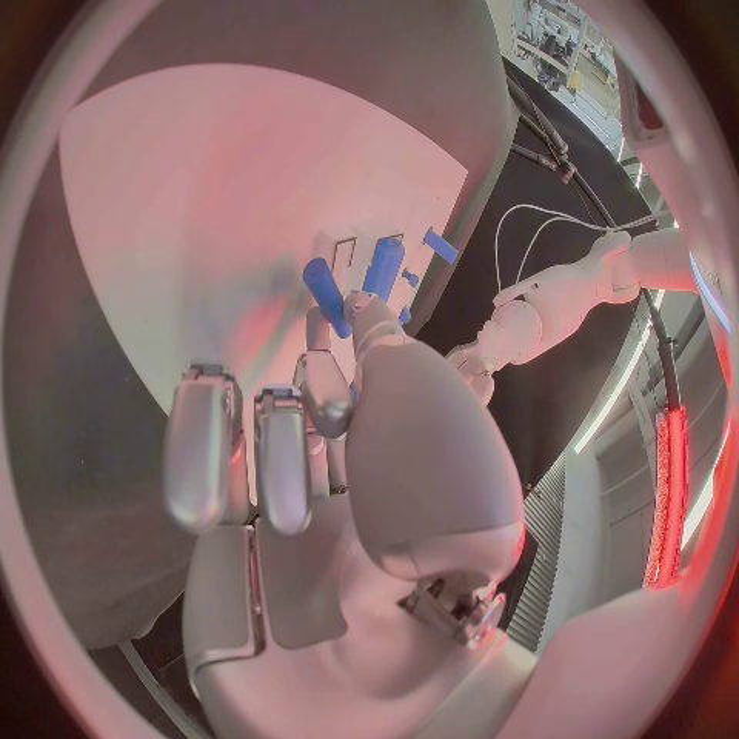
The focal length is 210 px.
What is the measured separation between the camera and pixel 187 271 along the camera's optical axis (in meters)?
0.063

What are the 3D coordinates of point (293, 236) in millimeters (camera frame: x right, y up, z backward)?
(-37, 57, -100)

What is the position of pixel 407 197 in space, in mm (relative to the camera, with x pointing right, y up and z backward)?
(41, 125, -163)

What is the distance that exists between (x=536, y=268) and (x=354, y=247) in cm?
69.7

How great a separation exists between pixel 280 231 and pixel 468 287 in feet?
2.361

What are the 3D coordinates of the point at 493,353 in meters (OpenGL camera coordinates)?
(0.216, 0.020, -0.301)

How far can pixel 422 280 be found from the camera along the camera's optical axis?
372 millimetres

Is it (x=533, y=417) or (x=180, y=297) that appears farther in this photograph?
(x=533, y=417)

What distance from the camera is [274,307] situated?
4.71 inches

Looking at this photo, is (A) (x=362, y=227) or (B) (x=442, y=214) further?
(B) (x=442, y=214)

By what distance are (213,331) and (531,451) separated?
127.0 cm

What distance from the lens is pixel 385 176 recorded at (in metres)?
0.126

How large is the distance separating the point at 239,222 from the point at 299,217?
3.4 centimetres

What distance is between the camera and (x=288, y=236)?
0.322ft

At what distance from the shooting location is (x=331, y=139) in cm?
8.0

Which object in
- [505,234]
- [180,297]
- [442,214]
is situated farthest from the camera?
[505,234]

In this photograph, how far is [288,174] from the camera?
0.076 meters

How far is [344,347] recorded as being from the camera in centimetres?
24.6

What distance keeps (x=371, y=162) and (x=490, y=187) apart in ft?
1.785

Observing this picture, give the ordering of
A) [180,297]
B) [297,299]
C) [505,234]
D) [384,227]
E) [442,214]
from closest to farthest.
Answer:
[180,297], [297,299], [384,227], [442,214], [505,234]

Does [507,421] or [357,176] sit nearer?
[357,176]

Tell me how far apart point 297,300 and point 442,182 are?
8.11 inches

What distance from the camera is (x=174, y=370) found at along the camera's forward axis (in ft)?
0.257
